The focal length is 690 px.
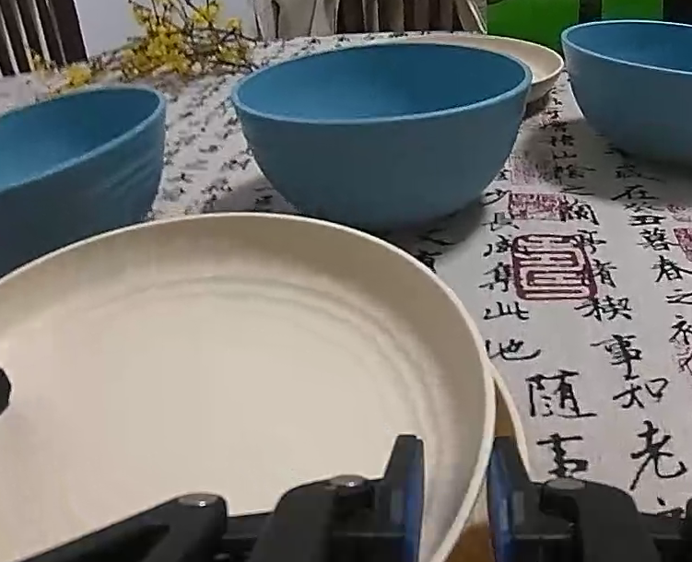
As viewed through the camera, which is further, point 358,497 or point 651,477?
point 651,477

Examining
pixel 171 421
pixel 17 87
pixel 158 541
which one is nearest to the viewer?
pixel 158 541

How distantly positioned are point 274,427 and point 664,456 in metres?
0.124

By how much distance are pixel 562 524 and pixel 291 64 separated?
340mm

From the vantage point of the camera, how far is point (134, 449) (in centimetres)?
19.7

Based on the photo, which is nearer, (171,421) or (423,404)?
(423,404)

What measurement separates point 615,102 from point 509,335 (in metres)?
0.173

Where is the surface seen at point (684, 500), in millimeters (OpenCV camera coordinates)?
(101, 68, 182)

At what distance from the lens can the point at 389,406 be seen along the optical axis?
7.36 inches

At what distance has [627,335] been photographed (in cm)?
25.3

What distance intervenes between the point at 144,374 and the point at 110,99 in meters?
0.229

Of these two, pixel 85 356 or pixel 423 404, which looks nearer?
pixel 423 404

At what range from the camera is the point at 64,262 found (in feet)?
0.771

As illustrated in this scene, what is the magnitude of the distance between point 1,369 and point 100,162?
0.116m

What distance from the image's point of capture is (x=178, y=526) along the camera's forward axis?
0.084m

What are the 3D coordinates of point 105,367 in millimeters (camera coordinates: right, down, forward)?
(-82, 28, 222)

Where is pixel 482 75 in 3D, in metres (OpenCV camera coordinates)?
(0.074, -0.116, 0.366)

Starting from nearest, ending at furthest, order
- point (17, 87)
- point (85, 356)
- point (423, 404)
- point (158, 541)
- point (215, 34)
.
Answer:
point (158, 541)
point (423, 404)
point (85, 356)
point (215, 34)
point (17, 87)

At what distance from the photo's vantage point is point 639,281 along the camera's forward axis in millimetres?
286

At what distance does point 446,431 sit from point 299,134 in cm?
16.3

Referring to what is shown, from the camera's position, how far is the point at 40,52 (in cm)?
124.8

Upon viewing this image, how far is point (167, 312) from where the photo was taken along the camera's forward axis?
0.773ft

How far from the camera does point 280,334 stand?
0.723ft
